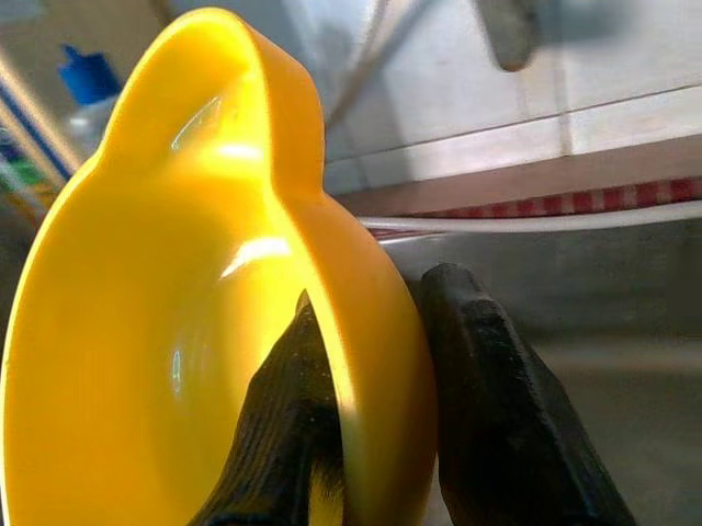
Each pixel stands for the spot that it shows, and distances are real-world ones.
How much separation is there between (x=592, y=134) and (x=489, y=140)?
0.079m

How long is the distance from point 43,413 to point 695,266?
0.356 m

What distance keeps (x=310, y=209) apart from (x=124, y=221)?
3.25 inches

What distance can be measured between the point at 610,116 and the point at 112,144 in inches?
13.91

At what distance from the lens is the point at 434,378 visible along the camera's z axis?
0.068 meters

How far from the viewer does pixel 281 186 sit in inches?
2.49

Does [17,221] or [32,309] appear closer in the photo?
[32,309]

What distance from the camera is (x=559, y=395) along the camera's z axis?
61 millimetres

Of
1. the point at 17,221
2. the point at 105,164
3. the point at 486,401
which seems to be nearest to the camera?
the point at 486,401

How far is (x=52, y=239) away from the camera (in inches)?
4.98

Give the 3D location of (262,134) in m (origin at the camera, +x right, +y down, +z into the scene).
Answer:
(-0.013, -0.019, 0.066)

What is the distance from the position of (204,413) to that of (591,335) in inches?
12.53

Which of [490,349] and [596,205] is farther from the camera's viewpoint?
[596,205]

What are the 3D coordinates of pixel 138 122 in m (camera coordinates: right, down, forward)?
(-0.051, -0.032, 0.105)

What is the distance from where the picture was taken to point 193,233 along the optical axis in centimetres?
13.2

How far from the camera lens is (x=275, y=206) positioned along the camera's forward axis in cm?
6.1

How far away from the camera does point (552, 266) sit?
0.327m

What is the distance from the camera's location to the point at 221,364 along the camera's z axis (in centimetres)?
14.9

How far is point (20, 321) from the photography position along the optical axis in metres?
0.124

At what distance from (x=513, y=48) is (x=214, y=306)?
239 millimetres

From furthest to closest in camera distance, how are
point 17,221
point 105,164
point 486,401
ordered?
point 17,221 > point 105,164 > point 486,401

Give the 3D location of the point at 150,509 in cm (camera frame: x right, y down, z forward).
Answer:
(-6.3, 7.9, 13.7)

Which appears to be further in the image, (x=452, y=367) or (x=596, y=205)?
(x=596, y=205)
